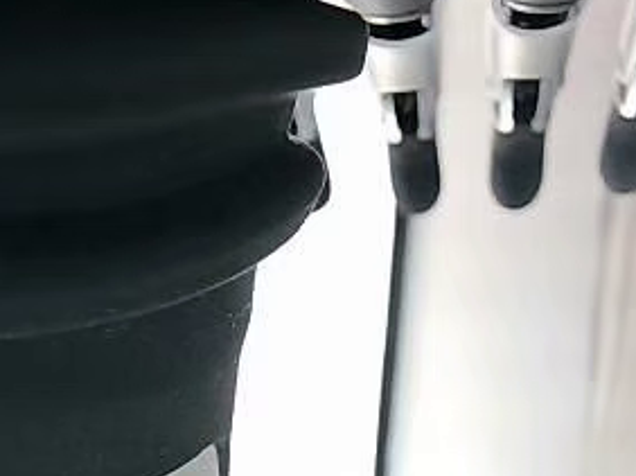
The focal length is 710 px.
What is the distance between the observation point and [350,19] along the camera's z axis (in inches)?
2.99

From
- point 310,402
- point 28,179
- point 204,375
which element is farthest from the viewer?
point 310,402

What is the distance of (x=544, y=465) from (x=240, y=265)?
3.988ft

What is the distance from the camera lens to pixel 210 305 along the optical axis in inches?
2.93

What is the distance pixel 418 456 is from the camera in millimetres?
1697

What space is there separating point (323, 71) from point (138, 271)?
0.027 meters

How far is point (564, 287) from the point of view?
1.164 meters

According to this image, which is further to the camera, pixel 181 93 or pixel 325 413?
pixel 325 413

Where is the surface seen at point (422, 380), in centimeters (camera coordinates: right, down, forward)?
(26.0, 34.6, 170.7)

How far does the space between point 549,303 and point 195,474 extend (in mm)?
1197

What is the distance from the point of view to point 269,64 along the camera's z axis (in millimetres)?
67

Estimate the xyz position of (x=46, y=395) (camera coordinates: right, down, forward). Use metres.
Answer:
(-0.024, 0.014, 0.065)

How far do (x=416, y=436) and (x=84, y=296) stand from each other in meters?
1.757

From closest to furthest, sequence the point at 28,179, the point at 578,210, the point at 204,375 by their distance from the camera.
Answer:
the point at 28,179
the point at 204,375
the point at 578,210

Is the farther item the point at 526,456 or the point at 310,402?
the point at 310,402

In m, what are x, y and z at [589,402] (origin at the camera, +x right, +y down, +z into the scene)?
(0.433, 0.255, 1.058)

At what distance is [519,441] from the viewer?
123.8cm

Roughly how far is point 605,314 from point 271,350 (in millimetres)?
1015

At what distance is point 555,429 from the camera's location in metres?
1.134

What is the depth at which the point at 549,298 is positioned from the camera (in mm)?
1200

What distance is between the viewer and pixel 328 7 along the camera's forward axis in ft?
0.243

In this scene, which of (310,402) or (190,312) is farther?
(310,402)

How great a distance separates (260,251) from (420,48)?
76 mm
